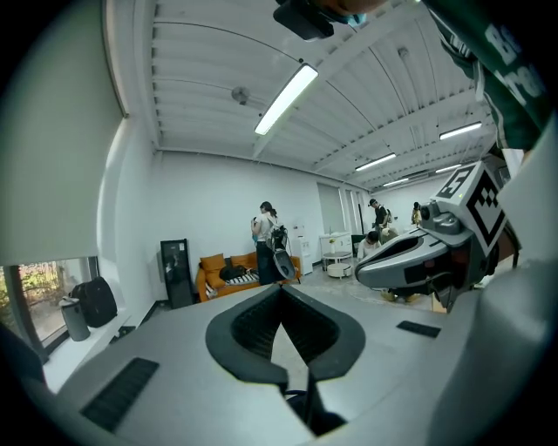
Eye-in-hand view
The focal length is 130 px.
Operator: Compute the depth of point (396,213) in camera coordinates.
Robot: 212.2 in
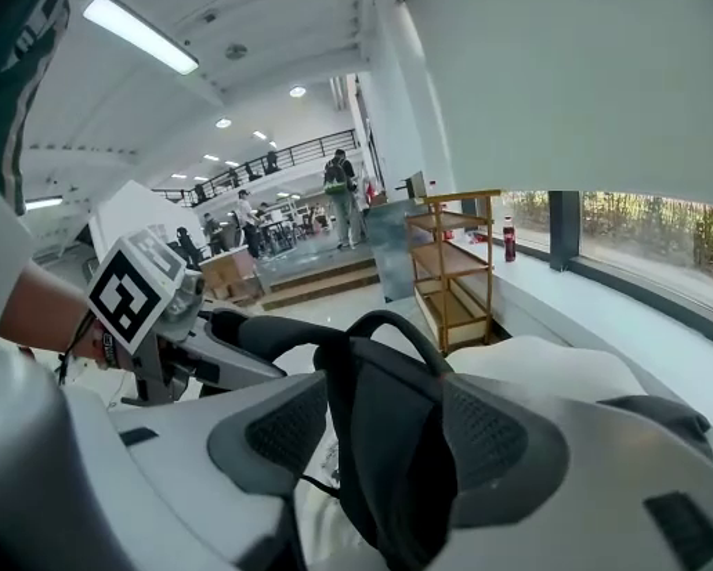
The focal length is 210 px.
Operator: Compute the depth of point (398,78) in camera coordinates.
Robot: 52.8 in
